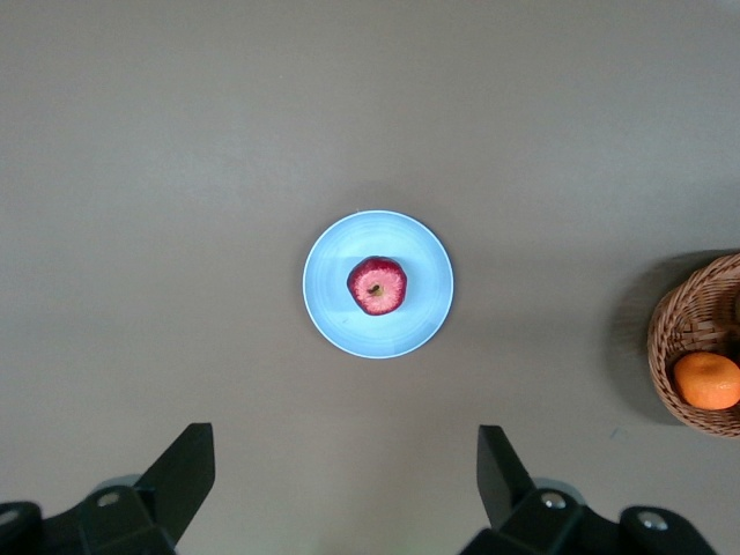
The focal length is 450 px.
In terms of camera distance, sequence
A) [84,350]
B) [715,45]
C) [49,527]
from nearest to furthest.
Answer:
[49,527] < [715,45] < [84,350]

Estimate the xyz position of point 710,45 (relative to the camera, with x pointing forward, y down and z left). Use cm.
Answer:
(55.7, -29.6, -42.1)

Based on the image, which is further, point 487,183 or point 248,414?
point 248,414

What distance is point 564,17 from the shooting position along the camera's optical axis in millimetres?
555

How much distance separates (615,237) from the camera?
23.57 inches

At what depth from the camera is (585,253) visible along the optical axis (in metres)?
0.603

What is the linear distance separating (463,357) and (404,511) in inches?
10.11

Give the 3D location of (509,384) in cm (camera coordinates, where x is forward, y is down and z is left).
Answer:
(63.7, 14.5, -19.3)

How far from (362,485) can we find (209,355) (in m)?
0.296

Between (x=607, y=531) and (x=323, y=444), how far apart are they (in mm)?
600

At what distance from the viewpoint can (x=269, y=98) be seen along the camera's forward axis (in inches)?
22.82

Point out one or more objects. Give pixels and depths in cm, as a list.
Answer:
- blue plate [334, 315]: 61.7 cm
- apple [377, 287]: 53.2 cm
- basket [675, 347]: 59.9 cm

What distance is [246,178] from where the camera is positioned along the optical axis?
59.7 centimetres

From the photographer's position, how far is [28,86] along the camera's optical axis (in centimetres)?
58.4

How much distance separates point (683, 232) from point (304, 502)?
2.169 ft

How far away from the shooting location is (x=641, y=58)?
561 millimetres

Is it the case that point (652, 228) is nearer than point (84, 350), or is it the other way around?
point (652, 228)

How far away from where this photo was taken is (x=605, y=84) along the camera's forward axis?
1.860 feet
